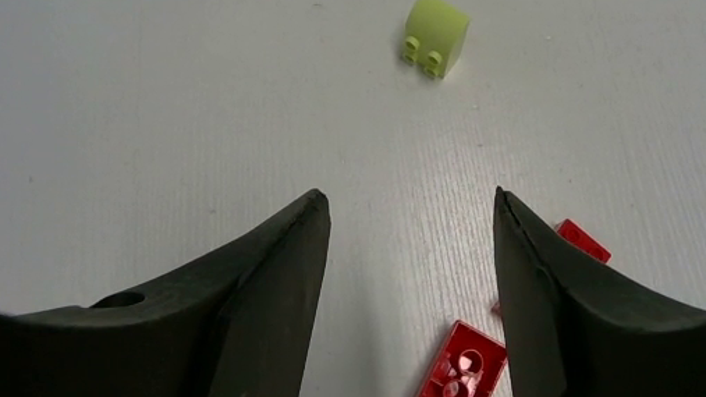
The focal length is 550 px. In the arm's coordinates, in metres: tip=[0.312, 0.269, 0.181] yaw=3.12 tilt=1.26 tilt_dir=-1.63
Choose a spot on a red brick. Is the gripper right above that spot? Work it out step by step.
Red brick: pixel (454, 387)
Spot straight below the gripper: (385, 280)
Offset right in the image ≈ 0.035 m
Offset up in the image ≈ -0.053 m
Image right, in the arm's axes = (cos(yaw), sin(yaw)) = (cos(3.12), sin(3.12)) = (-1.000, 0.022)
Image up, in the arm's axes = (-sin(yaw), cos(yaw)) = (-0.022, -1.000)
Move = offset right · image right + offset up · image up = 0.035 · (-1.000, 0.022) + (-0.053) · (-0.022, -1.000) = (-0.034, 0.054) m
New position = tip + move = (0.312, 0.269) + (-0.034, 0.054) = (0.278, 0.323) m
Distance to move = √((-0.034)² + 0.054²) = 0.064 m
Lined up (within 0.02 m)? 0.064 ≥ 0.02, so no
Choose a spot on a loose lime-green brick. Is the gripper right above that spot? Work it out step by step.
Loose lime-green brick: pixel (436, 32)
Spot straight below the gripper: (385, 280)
Offset right in the image ≈ 0.022 m
Offset up in the image ≈ 0.134 m
Image right, in the arm's axes = (cos(yaw), sin(yaw)) = (cos(3.12), sin(3.12)) = (-1.000, 0.022)
Image up, in the arm's axes = (-sin(yaw), cos(yaw)) = (-0.022, -1.000)
Move = offset right · image right + offset up · image up = 0.022 · (-1.000, 0.022) + 0.134 · (-0.022, -1.000) = (-0.025, -0.134) m
New position = tip + move = (0.312, 0.269) + (-0.025, -0.134) = (0.287, 0.135) m
Distance to move = √((-0.025)² + (-0.134)²) = 0.136 m
Lined up (within 0.02 m)? 0.136 ≥ 0.02, so no
